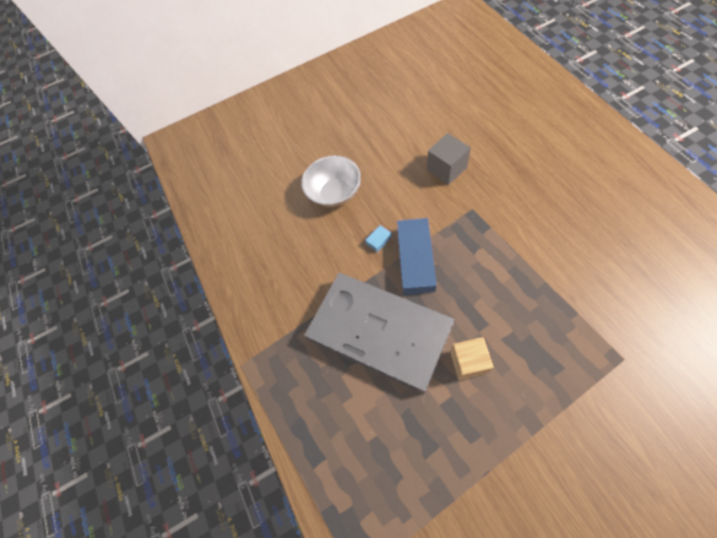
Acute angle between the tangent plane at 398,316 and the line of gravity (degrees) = 90
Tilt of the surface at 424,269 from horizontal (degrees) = 0
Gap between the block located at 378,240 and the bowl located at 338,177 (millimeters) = 61
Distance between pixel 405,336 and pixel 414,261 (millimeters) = 107
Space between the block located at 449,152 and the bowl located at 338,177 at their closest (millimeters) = 106
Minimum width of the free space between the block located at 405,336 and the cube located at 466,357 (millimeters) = 9
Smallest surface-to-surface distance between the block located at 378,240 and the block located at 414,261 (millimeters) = 10
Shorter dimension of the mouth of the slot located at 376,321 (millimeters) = 14
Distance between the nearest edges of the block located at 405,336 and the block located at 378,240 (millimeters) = 60
